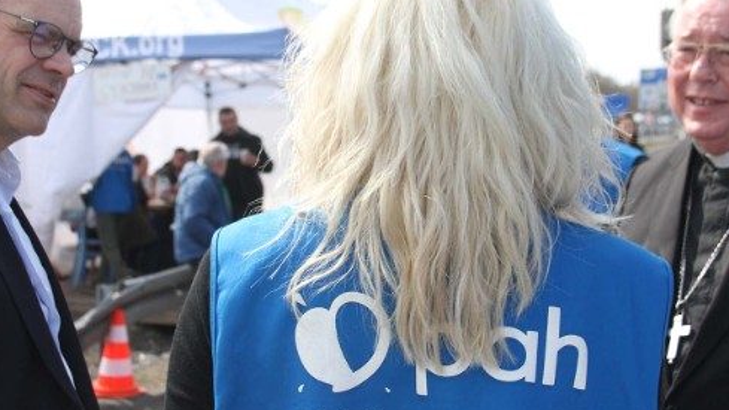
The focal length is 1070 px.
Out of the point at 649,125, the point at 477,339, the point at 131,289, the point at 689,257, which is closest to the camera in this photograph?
the point at 477,339

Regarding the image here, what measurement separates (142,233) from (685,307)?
1029 centimetres

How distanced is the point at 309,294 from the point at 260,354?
0.10 m

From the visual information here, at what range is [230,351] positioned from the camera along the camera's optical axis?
1.43m

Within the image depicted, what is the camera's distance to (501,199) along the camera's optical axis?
4.59 feet

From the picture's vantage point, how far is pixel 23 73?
1.99 metres

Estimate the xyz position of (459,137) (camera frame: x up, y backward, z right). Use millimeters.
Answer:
(89, -1415, 126)

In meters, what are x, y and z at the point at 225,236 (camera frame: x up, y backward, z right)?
(-0.04, -1.49, -0.19)

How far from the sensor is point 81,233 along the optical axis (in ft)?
44.5

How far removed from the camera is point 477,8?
1.46m

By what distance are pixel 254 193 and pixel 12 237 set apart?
32.2 ft

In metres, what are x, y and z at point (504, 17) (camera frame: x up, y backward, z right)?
(0.26, -1.46, 0.19)

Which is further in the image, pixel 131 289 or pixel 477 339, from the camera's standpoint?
pixel 131 289

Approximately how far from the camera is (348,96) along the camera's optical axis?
1.44m

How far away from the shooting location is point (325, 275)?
1406 mm

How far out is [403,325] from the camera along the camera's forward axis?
1388 mm

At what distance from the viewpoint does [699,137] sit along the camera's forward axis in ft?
9.28

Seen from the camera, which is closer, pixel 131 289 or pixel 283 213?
pixel 283 213

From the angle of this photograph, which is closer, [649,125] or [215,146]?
[215,146]

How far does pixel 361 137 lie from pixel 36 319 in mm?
687

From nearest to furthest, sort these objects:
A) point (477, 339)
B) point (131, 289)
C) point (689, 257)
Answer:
point (477, 339), point (689, 257), point (131, 289)

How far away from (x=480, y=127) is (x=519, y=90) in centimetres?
9

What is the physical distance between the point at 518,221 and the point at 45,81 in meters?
1.07
